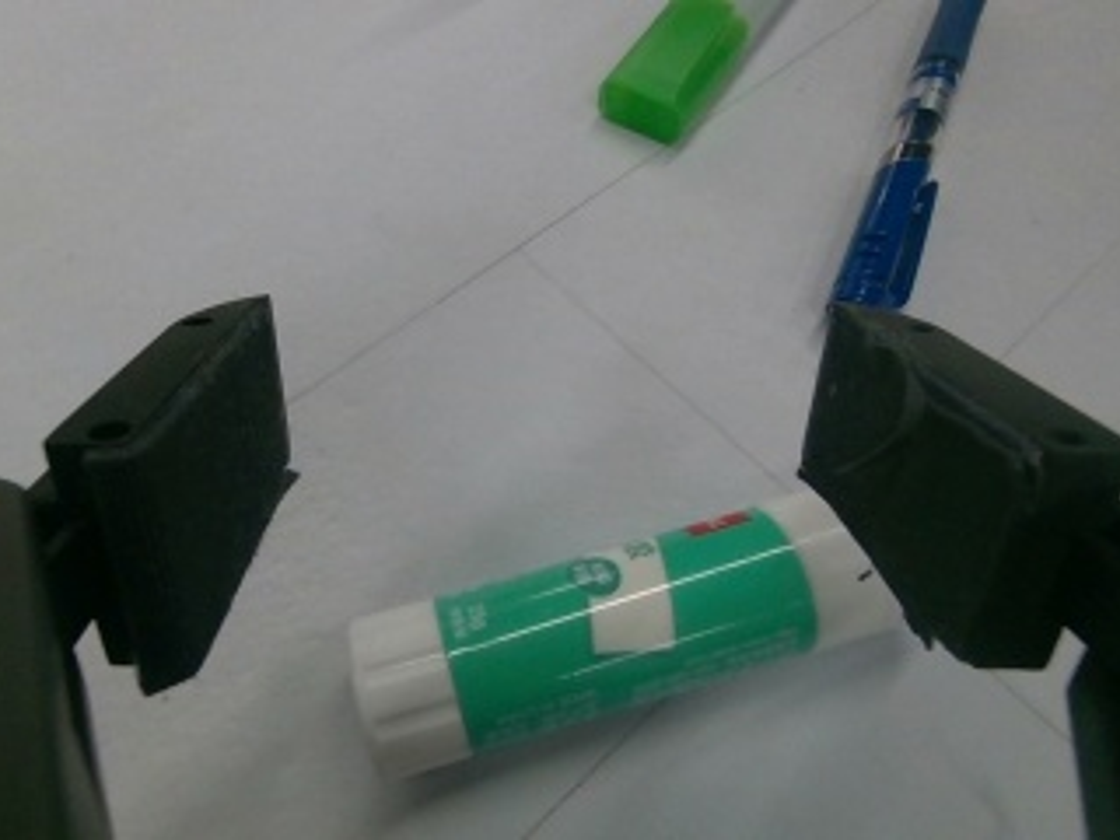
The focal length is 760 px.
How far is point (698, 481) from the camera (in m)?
0.152
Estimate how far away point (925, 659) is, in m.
0.135
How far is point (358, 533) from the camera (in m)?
0.148
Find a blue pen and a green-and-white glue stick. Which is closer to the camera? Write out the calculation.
Blue pen: pixel (880, 264), depth ≈ 16.6 cm
Green-and-white glue stick: pixel (495, 663), depth ≈ 11.2 cm
Depths: 11.2 < 16.6
Answer: green-and-white glue stick
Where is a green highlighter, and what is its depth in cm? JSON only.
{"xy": [663, 82], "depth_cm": 18.9}
